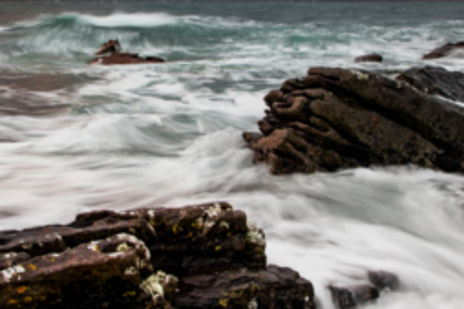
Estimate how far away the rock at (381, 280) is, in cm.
314.3
